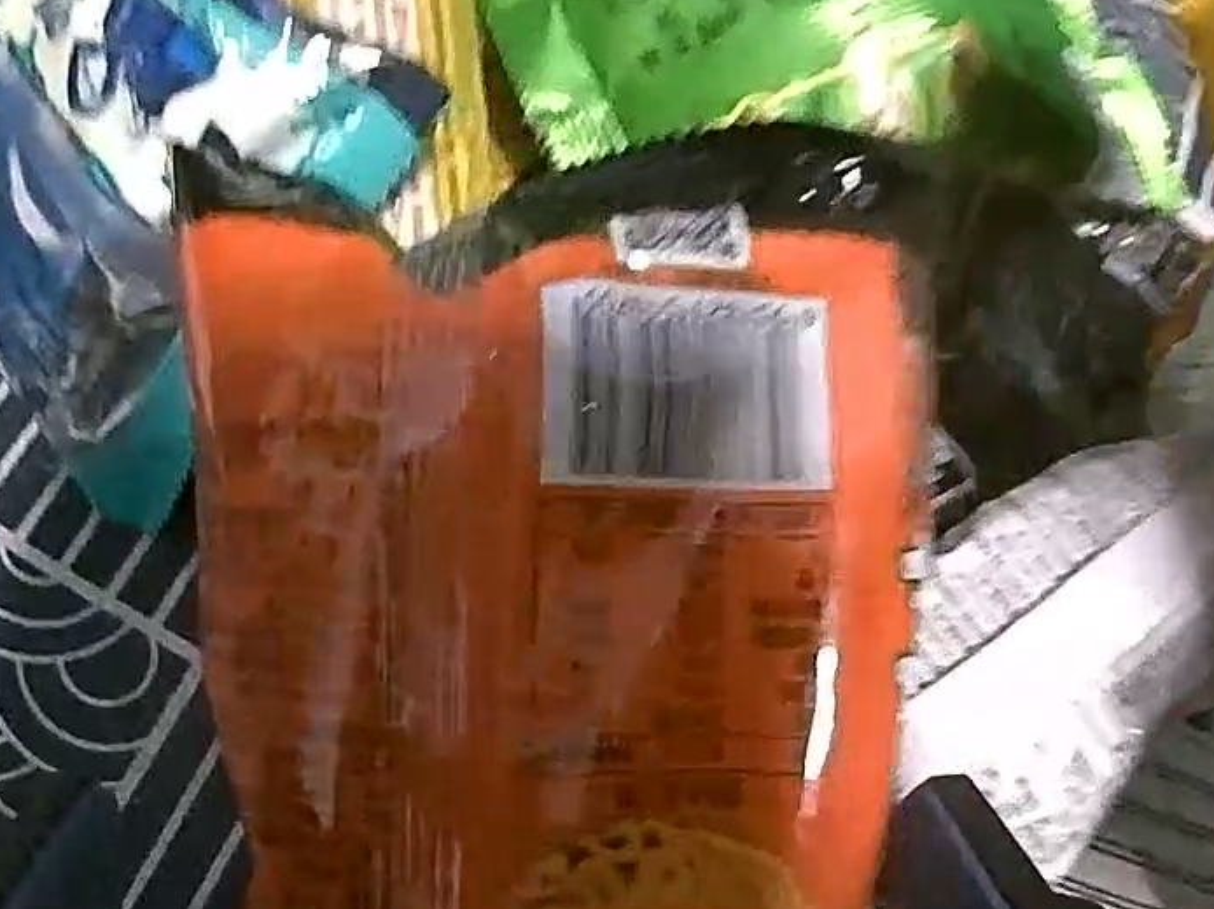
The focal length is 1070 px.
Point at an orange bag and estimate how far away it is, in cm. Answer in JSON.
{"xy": [548, 677], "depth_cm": 10.8}
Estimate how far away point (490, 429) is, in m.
0.109
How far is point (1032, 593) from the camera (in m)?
0.141
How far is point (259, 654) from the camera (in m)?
0.115
